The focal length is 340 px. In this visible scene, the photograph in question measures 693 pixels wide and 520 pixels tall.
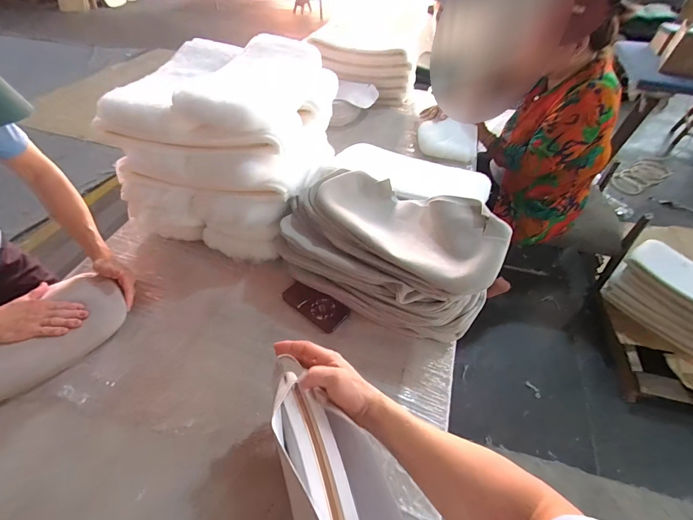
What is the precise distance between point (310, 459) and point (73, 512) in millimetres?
450

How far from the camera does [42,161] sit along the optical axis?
80.4cm

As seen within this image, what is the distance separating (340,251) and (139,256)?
582 millimetres

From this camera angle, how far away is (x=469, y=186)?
0.96m

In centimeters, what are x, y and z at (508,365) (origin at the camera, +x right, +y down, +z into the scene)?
(70.8, 45.9, 147.6)

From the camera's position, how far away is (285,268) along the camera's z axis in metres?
0.90

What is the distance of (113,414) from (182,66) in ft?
2.81

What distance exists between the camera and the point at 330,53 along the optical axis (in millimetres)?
1470

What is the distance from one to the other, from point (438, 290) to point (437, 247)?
112 mm

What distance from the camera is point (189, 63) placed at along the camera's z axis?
91.6 centimetres

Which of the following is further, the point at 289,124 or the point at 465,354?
the point at 465,354

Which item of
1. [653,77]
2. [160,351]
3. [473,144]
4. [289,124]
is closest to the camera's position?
[160,351]

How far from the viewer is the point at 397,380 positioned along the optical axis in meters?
0.70

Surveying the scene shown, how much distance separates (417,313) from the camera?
74.4 centimetres

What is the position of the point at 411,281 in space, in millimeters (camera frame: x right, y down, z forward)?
(133, 43, 696)

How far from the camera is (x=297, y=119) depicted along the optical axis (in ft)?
2.83

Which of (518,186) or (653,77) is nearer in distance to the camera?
(518,186)

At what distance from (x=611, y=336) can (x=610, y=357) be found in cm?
9.4

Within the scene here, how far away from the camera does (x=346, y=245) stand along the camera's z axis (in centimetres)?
77.0

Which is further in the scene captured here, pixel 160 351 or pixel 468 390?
pixel 468 390

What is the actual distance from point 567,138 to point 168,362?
4.326ft

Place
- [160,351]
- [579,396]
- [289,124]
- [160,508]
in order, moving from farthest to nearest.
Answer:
[579,396], [289,124], [160,351], [160,508]

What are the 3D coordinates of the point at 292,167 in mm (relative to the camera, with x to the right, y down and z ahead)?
(-134, -232, 840)
